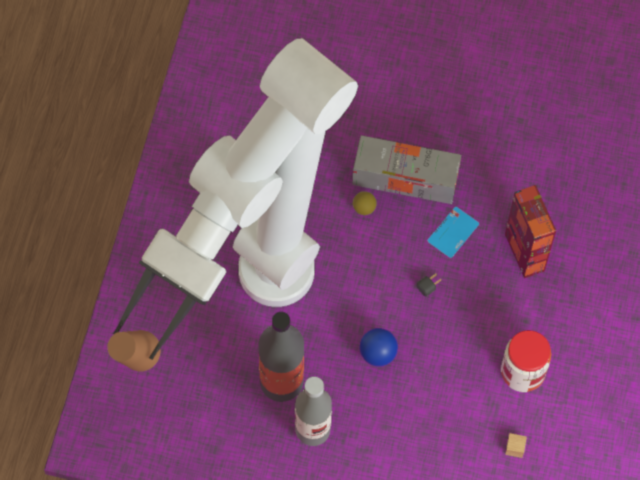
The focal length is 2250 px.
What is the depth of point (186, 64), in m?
4.135
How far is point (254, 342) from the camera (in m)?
3.928
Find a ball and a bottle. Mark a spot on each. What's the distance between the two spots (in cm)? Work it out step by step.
Ball: pixel (378, 347), depth ~ 385.9 cm
Bottle: pixel (313, 413), depth ~ 371.5 cm
Difference across the image ~ 15.1 cm
Depth difference = 385.9 - 371.5 = 14.4 cm
Distance = sqrt(difference across the image**2 + depth difference**2) = sqrt(15.1**2 + 14.4**2) = 20.9 cm
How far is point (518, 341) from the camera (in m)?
3.814
